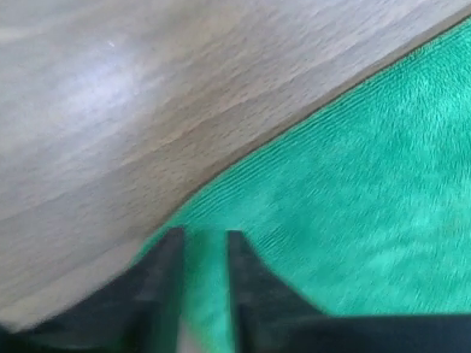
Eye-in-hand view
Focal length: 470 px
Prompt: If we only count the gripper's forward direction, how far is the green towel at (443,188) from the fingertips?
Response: Approximately 1.2 in

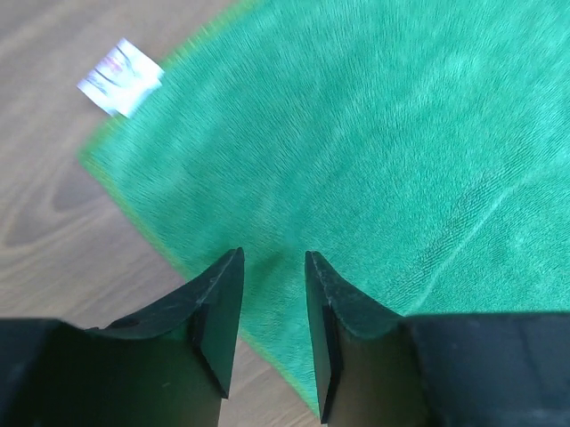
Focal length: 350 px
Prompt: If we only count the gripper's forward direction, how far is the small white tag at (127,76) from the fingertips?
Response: Approximately 2.0 in

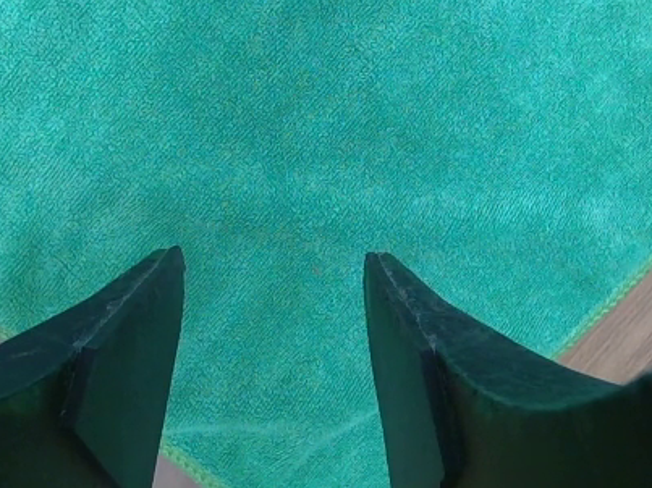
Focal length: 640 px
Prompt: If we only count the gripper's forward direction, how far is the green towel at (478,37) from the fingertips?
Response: Approximately 3.3 in

